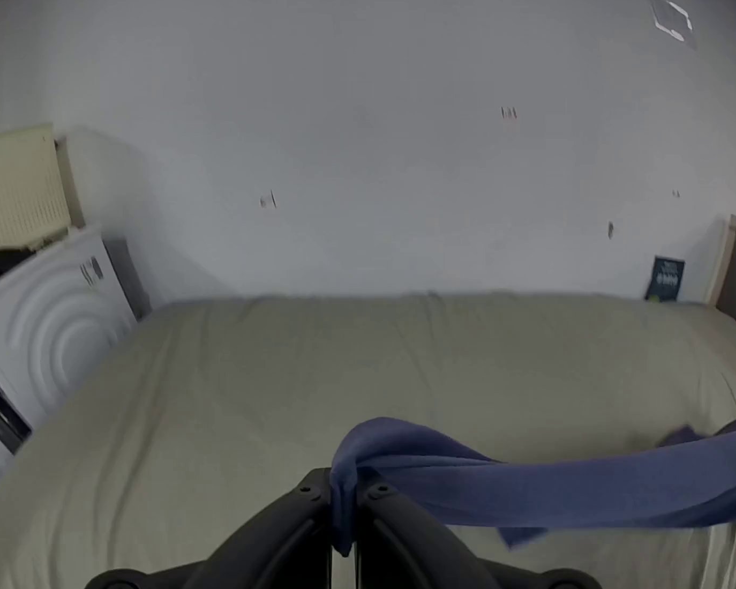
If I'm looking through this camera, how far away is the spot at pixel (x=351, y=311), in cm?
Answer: 60.9 centimetres
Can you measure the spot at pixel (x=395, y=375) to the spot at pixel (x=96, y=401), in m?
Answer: 0.565 metres
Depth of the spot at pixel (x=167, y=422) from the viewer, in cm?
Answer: 36.3 centimetres
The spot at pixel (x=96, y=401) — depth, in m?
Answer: 0.397 metres
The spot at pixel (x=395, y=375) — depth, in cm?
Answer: 43.7 centimetres
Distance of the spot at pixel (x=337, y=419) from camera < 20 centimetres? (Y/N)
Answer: N
